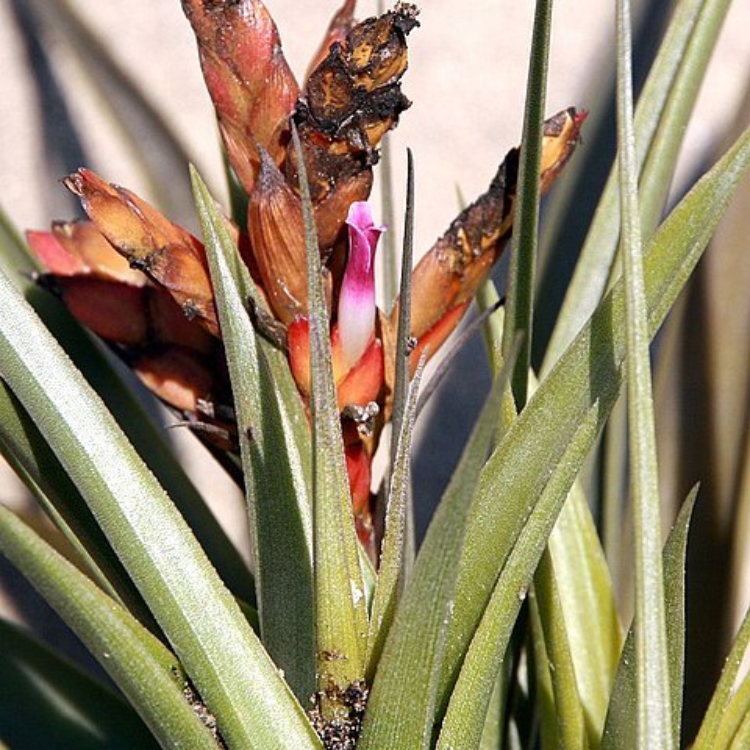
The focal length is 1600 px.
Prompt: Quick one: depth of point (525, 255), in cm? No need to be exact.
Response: 26 cm.

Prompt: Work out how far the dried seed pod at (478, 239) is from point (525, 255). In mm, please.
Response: 13 mm.

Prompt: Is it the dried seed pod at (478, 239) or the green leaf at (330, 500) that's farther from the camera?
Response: The dried seed pod.

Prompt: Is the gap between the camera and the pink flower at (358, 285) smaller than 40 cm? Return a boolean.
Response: True

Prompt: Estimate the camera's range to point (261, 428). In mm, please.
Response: 248 mm.

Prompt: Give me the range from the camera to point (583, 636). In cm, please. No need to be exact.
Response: 30 cm.

